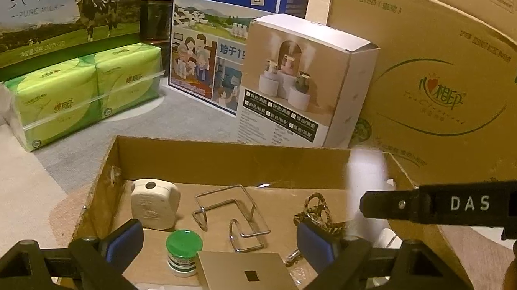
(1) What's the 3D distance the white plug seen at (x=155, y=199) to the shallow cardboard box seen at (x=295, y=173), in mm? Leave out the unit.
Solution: 169
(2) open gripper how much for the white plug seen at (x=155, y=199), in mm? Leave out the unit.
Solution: 44
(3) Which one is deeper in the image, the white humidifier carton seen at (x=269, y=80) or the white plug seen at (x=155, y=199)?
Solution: white humidifier carton
